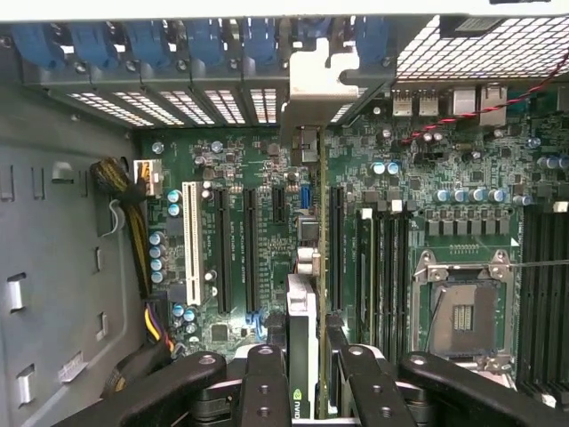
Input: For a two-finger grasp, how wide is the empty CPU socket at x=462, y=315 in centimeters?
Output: Around 4.6 centimeters
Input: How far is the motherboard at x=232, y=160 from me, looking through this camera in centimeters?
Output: Around 24.9 centimeters
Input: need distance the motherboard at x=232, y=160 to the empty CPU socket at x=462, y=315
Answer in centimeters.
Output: Around 20.6 centimeters
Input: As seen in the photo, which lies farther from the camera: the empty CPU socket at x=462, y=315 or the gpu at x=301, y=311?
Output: The empty CPU socket
